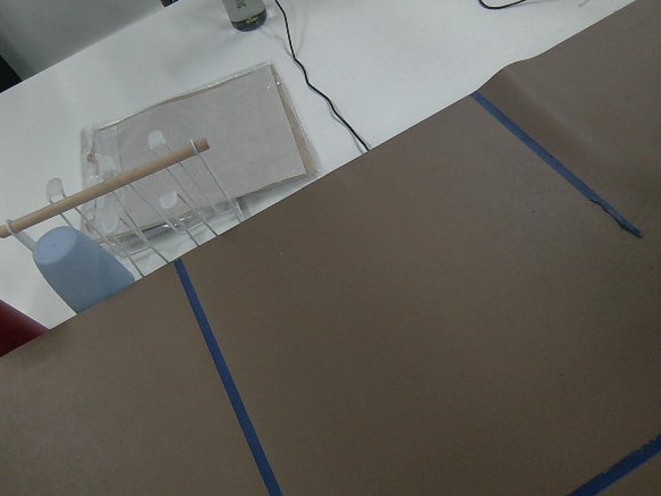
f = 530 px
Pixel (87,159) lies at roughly 87.8 cm from the camera.
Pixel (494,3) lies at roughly 87.7 cm from the camera.
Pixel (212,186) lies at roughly 77.3 cm from the camera.
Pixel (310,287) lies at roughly 54.3 cm from the camera.
